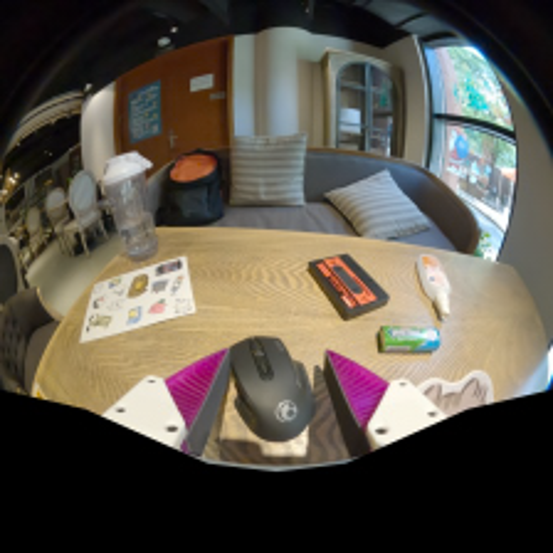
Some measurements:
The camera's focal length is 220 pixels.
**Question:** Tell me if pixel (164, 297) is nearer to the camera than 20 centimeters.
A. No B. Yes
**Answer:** A. No

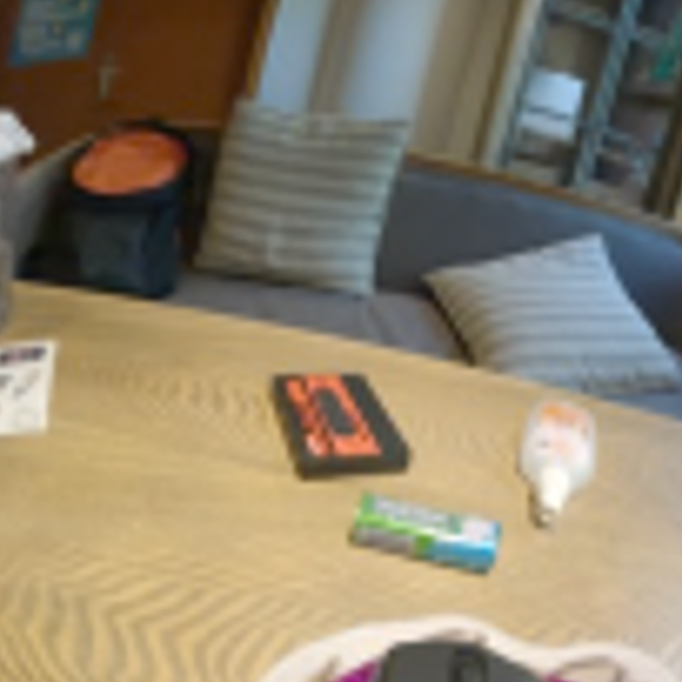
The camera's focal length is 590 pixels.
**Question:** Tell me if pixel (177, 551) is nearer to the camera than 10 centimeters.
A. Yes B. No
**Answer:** B. No

